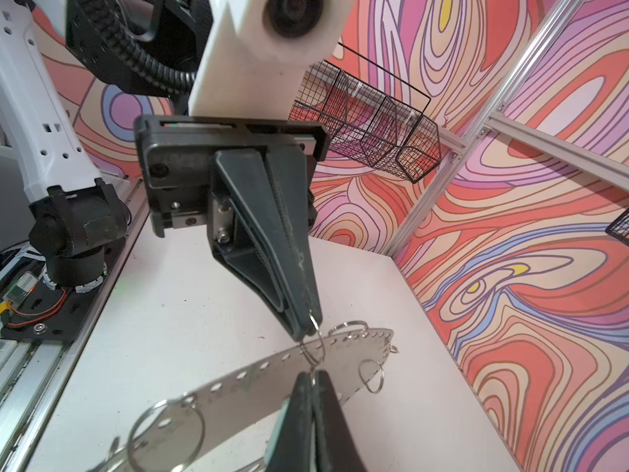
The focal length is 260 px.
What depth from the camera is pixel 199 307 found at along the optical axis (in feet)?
1.448

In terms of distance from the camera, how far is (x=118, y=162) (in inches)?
23.58

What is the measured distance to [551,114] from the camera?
0.605 m

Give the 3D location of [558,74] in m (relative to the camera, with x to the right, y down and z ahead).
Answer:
(0.549, -0.341, 0.607)

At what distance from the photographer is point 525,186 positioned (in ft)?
2.039

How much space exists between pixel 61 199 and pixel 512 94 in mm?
931

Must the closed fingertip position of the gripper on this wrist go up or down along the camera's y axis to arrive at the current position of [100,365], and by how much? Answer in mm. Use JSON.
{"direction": "down", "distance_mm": 100}

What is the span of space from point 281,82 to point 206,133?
41 millimetres

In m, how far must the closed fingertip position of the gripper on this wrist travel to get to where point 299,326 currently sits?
0.020

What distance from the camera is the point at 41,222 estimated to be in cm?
29.3

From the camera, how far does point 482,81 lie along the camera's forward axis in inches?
26.60

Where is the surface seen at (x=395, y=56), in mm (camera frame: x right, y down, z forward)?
(182, -379, 598)

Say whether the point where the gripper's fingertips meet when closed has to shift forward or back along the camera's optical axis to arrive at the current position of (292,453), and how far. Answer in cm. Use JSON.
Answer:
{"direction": "back", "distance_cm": 3.4}

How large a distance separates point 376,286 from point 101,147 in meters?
0.733

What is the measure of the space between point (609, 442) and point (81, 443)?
73.2 centimetres

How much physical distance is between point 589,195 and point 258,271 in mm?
683

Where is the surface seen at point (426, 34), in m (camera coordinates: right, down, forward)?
(0.246, -0.417, 0.587)

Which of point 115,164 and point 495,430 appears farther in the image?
point 115,164

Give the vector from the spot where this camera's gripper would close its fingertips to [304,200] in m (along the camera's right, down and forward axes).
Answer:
(-0.001, -0.066, 0.029)

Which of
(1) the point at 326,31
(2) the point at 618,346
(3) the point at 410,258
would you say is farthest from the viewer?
(3) the point at 410,258

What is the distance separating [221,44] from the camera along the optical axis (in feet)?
0.326

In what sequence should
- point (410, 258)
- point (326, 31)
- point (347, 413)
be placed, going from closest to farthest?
point (326, 31)
point (347, 413)
point (410, 258)

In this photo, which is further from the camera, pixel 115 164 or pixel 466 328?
pixel 466 328

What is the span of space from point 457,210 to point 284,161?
76.5 centimetres

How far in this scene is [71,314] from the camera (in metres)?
0.340

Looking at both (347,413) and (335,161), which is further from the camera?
(335,161)

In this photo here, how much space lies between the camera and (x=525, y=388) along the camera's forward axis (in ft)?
1.757
